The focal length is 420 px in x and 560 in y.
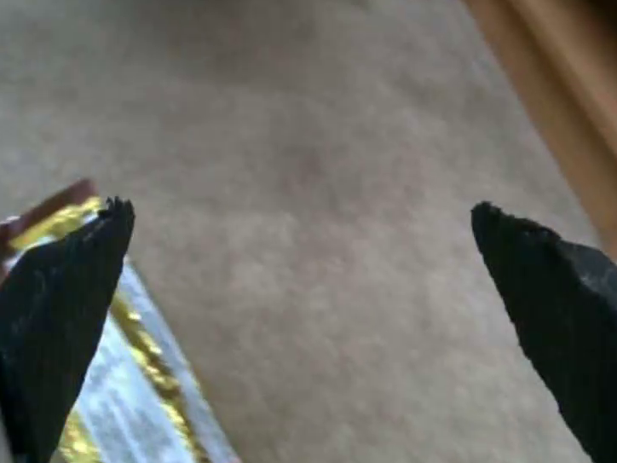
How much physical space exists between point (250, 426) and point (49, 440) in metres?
0.170

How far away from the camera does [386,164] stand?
40.1 cm

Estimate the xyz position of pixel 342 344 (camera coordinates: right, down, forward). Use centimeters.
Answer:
(2.2, 5.8, 28.8)

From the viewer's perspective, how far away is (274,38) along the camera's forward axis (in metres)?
0.426

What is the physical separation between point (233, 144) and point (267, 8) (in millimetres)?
176

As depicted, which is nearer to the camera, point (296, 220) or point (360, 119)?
point (296, 220)

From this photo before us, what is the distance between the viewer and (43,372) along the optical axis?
74mm

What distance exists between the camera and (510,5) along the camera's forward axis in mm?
603

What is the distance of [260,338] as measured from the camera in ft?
0.866

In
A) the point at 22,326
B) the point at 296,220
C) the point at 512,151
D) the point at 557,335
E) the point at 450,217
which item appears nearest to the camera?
the point at 22,326

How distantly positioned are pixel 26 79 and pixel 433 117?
0.394 m

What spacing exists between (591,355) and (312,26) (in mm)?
428

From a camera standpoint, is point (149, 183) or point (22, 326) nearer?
point (22, 326)

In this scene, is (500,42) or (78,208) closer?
(78,208)

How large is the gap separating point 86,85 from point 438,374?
0.307m

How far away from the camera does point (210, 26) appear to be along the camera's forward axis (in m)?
0.393

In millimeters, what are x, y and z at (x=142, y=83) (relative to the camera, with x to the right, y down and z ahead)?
(-134, -90, 323)

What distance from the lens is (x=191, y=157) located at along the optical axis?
30.9 centimetres

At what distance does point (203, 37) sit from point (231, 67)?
37 mm

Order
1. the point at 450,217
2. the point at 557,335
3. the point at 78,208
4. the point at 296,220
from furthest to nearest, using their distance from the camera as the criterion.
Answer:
the point at 450,217 → the point at 296,220 → the point at 78,208 → the point at 557,335

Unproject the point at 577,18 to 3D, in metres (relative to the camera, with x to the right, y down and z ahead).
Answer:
(0.379, -0.228, 0.619)

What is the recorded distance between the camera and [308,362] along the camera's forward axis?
0.271 metres

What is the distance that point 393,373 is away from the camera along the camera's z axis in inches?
11.58
